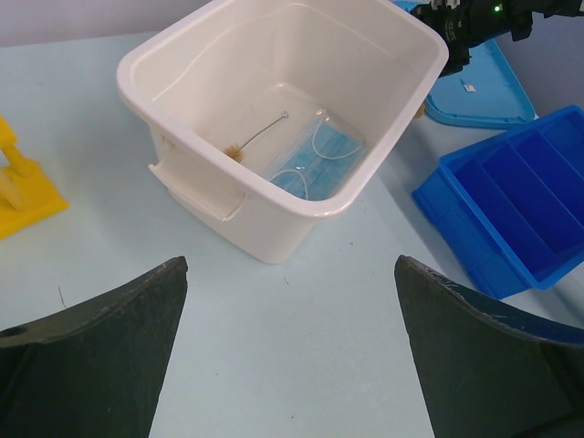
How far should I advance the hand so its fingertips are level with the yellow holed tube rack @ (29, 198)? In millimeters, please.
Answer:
188 mm
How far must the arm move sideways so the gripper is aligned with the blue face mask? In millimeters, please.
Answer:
42 mm to the right
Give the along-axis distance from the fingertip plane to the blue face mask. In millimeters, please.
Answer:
322 mm
